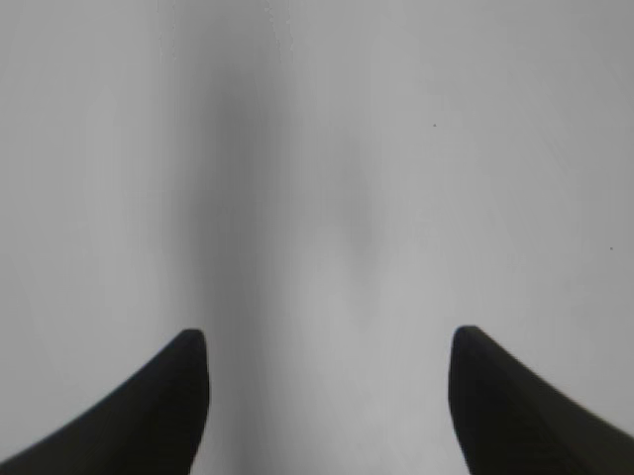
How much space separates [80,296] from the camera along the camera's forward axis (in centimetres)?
32.5

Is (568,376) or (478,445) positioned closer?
(478,445)

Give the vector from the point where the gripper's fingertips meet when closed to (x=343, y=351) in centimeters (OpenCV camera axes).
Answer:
(1.2, 4.5, 17.6)

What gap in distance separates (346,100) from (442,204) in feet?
0.286

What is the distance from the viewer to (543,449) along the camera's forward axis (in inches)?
2.91

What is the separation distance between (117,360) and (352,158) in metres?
0.201

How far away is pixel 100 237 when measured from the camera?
1.067 feet

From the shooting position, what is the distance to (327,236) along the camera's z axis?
0.300 m

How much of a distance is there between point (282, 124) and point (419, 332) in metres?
0.154

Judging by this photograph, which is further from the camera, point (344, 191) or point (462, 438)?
point (344, 191)

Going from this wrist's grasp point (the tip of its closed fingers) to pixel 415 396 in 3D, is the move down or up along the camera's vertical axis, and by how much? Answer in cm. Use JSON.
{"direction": "down", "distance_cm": 6.9}

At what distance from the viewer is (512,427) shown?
0.251 ft

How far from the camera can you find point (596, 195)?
0.942ft

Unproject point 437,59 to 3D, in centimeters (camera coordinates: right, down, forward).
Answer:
(7.2, -10.0, 29.8)

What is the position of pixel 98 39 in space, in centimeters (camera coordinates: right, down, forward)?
(-14.9, -12.5, 33.0)

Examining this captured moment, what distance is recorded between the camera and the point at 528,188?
0.290 meters

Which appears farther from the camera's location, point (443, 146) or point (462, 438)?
point (443, 146)

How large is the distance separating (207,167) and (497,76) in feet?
0.617

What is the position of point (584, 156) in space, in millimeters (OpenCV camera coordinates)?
(155, -39, 288)

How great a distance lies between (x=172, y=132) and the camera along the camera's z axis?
1.046 ft

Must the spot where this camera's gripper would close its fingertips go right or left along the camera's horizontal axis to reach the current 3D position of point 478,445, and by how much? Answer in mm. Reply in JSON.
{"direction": "right", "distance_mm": 25}

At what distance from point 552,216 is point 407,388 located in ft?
0.436

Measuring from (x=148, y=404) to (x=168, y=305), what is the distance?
0.793 ft

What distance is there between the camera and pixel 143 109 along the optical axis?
32.3cm

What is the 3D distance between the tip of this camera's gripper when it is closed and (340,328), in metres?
0.180
